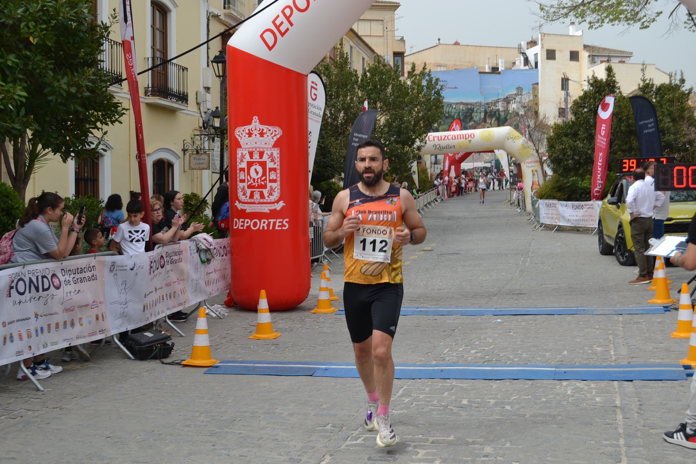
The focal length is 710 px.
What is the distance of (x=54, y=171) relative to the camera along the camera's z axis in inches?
581

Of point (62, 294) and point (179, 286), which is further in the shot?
point (179, 286)

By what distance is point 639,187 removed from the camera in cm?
1191

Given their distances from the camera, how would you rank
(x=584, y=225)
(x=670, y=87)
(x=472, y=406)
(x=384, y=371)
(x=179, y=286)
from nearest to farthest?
(x=384, y=371) < (x=472, y=406) < (x=179, y=286) < (x=584, y=225) < (x=670, y=87)

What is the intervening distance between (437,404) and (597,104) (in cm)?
2492

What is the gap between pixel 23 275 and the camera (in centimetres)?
649

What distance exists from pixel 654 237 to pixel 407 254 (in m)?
7.72

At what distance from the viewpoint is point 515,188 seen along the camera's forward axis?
48375 mm

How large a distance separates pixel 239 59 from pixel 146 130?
8775 mm

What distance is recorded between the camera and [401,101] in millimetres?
27438

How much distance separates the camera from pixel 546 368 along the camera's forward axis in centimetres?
659

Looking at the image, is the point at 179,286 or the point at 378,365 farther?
the point at 179,286

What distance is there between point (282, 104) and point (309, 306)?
3162mm

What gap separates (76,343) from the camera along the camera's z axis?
717 cm

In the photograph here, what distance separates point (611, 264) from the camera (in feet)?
50.0

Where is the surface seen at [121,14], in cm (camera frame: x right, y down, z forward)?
(-283, -272, 888)

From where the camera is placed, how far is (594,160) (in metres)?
23.5

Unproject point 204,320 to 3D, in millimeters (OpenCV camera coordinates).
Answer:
(-1501, 931, 7457)

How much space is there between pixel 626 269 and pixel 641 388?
904 cm

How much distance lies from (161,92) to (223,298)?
849cm

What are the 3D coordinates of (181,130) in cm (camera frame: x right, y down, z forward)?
(-479, -293, 2048)

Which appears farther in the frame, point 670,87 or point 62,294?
point 670,87

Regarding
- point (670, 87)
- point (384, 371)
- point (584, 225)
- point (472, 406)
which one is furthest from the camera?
point (670, 87)
